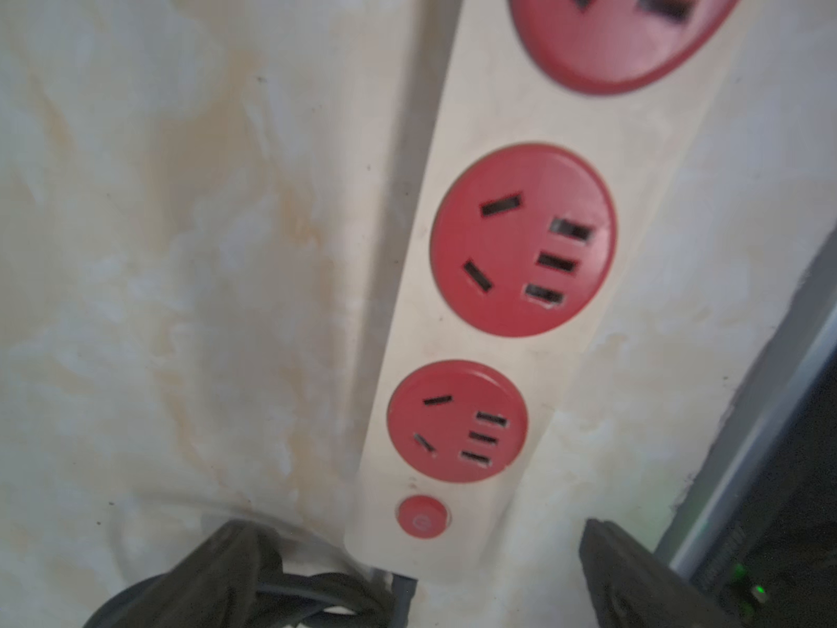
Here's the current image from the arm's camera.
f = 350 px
From the viewpoint of this photo, the red button is 106 mm away.
Width-wise, the red button comes in at 16 mm.
